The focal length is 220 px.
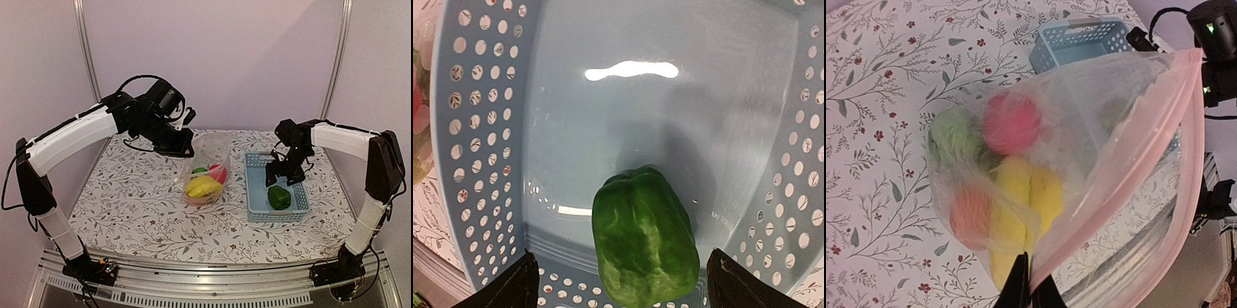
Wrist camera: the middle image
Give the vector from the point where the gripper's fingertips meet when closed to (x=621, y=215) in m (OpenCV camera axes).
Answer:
(0.000, -0.018, 0.025)

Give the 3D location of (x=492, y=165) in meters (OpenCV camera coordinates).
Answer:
(-0.088, 0.009, 0.136)

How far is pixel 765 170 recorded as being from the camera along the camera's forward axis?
14.0cm

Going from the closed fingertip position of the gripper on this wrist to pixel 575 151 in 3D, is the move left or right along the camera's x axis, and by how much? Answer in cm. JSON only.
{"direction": "left", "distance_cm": 3.4}

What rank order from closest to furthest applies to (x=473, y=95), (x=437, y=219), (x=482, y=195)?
(x=473, y=95) → (x=482, y=195) → (x=437, y=219)

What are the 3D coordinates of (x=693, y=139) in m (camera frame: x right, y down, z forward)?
(0.050, -0.009, 0.143)

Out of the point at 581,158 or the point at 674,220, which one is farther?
the point at 581,158

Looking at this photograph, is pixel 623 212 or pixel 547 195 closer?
pixel 623 212

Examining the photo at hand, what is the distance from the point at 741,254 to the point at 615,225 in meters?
0.11

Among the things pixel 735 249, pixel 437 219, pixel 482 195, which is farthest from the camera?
pixel 437 219

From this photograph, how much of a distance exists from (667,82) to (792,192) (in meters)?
0.11

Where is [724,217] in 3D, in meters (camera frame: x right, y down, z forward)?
(0.084, 0.052, 0.157)

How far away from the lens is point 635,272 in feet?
0.37

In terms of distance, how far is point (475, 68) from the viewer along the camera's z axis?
0.10m

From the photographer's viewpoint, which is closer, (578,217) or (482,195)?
(482,195)

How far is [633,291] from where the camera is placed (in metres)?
0.11

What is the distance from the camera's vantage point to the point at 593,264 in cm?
18.8

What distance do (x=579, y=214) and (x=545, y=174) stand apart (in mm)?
44

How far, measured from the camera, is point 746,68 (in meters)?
0.12

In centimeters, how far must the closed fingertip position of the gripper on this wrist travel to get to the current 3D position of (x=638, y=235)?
2.4

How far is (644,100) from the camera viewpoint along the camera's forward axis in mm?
141

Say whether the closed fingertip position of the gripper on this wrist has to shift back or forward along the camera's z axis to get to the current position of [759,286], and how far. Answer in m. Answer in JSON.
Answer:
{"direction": "back", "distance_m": 0.038}

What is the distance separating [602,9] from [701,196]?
15.1cm

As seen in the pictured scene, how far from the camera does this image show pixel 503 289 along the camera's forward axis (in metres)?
0.06

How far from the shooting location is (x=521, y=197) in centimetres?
18.4

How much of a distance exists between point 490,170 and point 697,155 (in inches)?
5.69
